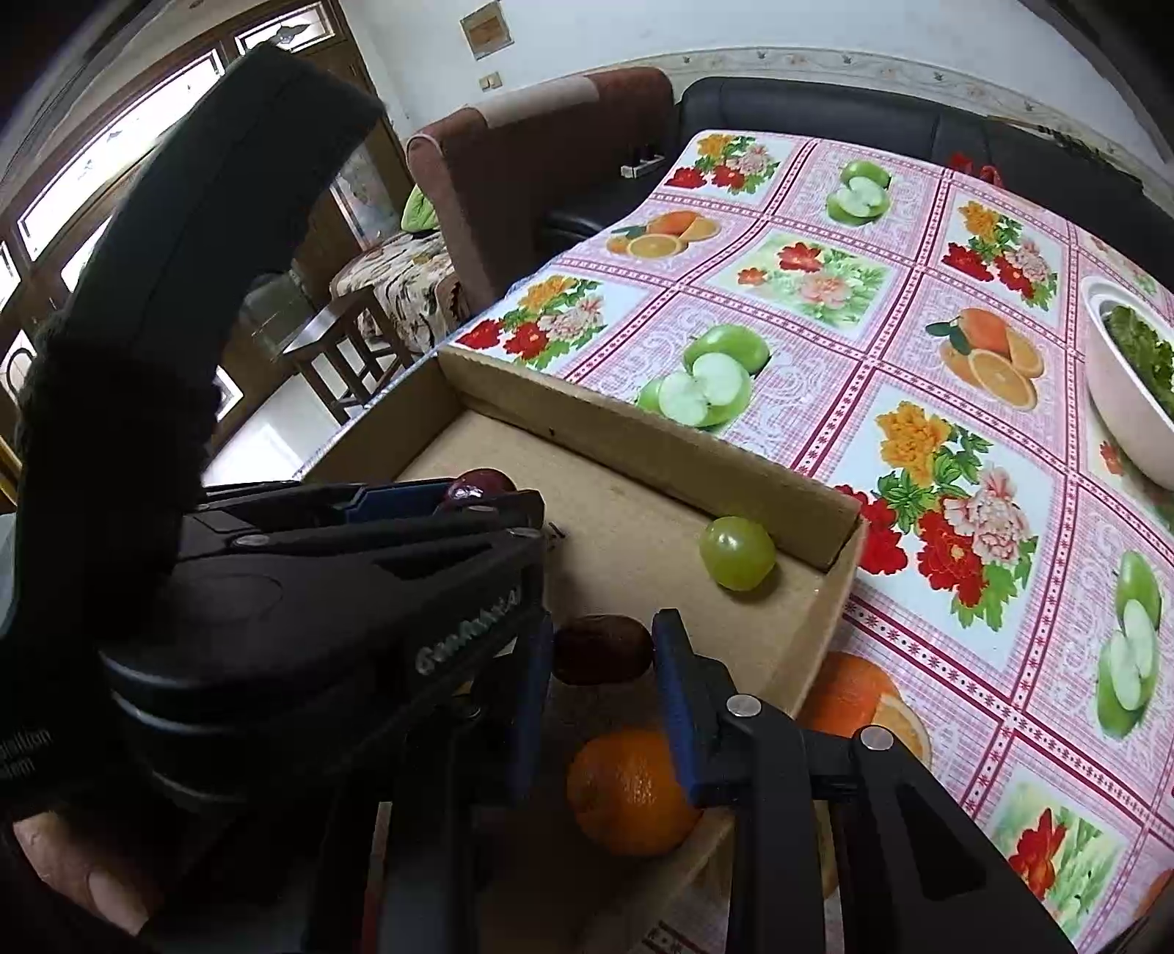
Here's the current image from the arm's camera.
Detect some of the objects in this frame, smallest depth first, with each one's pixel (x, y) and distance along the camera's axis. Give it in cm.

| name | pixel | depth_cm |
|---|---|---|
| orange tangerine | [624, 792] | 9.0 |
| green grape | [738, 553] | 13.5 |
| orange tangerine | [957, 362] | 17.4 |
| cardboard box | [632, 491] | 17.5 |
| orange tangerine | [649, 246] | 29.1 |
| orange tangerine | [675, 223] | 30.7 |
| brown armchair | [490, 171] | 92.4 |
| wooden stool | [323, 335] | 128.1 |

